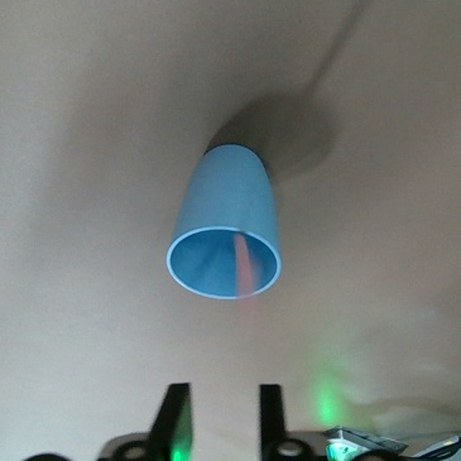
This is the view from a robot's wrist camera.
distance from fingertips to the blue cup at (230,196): 0.178 meters.
